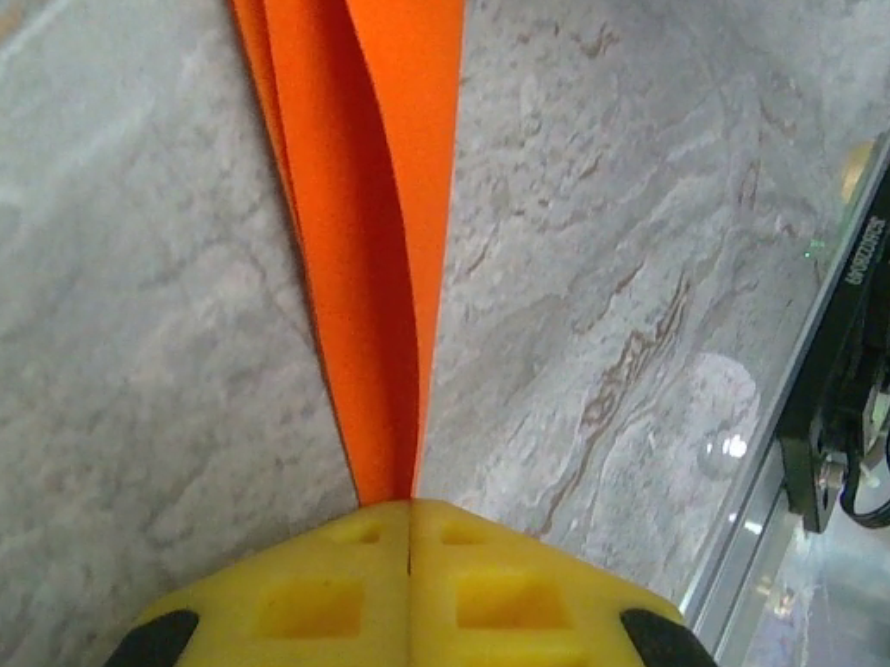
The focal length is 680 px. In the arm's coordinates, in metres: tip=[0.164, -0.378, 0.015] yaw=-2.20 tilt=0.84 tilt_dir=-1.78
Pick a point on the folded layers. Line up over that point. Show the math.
Folded layers: pixel (369, 183)
Where the gripper would land: (385, 532)
Offset right in the image ≈ -0.006 m
Offset up in the image ≈ 0.049 m
Image right, in the arm's axes = (cos(yaw), sin(yaw)) = (cos(-2.20), sin(-2.20)) = (-0.589, -0.808)
Image up, in the arm's axes = (-sin(yaw), cos(yaw)) = (0.808, -0.589)
Move = offset right × image right + offset up × image up = -0.006 × (-0.589, -0.808) + 0.049 × (0.808, -0.589) = (0.043, -0.024) m
Target = tip + move = (0.164, -0.378) + (0.043, -0.024) = (0.207, -0.402) m
Length of the move = √(0.043² + (-0.024)²) = 0.049 m
Lined up before moving (within 0.02 m)? 0.049 ≥ 0.02, so no
